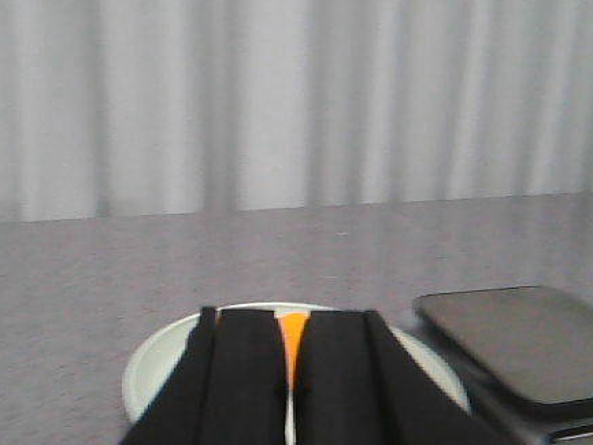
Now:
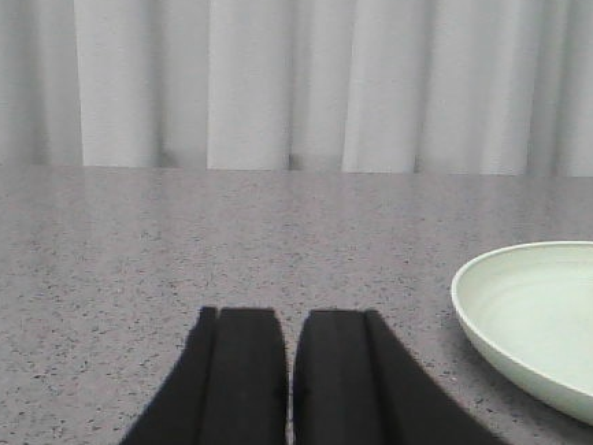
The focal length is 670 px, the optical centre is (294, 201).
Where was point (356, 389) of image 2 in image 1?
on the gripper
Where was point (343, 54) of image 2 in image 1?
[15, 103]
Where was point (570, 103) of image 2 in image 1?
[239, 148]
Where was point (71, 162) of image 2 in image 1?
out of view
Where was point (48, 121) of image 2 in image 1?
out of view
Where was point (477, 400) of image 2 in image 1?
out of view
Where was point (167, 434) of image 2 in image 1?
on the gripper
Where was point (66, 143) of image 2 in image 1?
out of view
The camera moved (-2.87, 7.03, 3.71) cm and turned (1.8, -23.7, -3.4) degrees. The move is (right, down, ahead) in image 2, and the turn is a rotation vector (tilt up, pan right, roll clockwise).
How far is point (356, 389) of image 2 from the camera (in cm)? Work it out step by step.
Same point in image 1: it moves with the camera, so can't triangulate
Depth by eye ≈ 9.3 cm
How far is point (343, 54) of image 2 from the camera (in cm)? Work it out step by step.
Same point in image 1: (15, 103)
Lens distortion: small
Without the rotation = (15, 103) rotated by (-1.8, 23.7, 3.4) degrees = (312, 124)
Parallax in y = 124 - 54 = 70 px
Pixels from centre = 124 - 201 = -77 px
Depth = (focal length × move down - pixels from centre × move ahead) / parallax = (670 × 7.03 - (-77) × 3.71) / 70 = (4710.1 - (-285.67)) / 70 = 4995.77 / 70 = 71.4 cm
